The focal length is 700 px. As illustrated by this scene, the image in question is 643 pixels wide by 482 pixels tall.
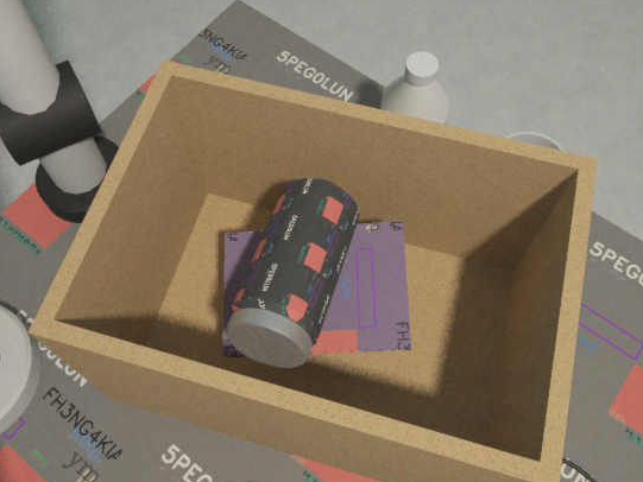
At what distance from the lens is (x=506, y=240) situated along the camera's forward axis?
0.703 meters

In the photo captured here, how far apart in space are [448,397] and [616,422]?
16.3 cm

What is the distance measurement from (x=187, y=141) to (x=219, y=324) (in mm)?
194

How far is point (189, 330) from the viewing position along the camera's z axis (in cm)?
73.3

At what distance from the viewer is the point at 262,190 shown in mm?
756

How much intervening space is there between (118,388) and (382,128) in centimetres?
32.7

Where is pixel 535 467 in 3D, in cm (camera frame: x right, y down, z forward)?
(14.0, 14.8, 46.9)

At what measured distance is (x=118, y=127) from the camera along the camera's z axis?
0.843 metres

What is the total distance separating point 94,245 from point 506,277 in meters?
0.434

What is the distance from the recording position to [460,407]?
27.56 inches

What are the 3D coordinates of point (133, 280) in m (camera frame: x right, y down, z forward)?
(-0.174, 0.036, 0.646)

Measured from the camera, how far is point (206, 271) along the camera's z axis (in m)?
0.761

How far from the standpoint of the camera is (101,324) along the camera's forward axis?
600mm

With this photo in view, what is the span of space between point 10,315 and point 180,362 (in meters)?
0.301

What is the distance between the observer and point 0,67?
1.938ft

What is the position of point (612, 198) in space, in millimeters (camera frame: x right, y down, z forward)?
(730, -107, 1756)

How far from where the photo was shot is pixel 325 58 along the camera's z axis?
887 millimetres
